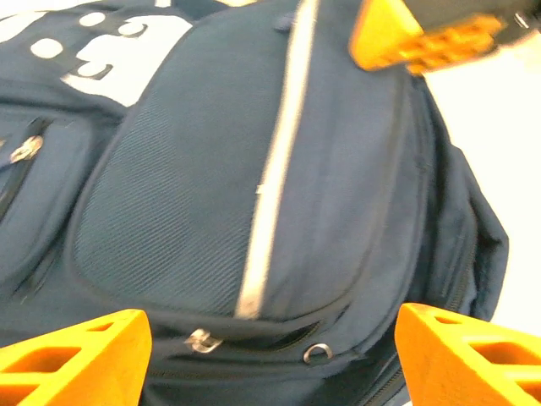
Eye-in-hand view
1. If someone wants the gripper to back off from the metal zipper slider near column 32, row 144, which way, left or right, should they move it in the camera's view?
right
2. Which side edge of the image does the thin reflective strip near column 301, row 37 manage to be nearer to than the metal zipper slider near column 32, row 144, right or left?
right
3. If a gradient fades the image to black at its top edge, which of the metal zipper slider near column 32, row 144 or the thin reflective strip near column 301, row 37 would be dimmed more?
the thin reflective strip
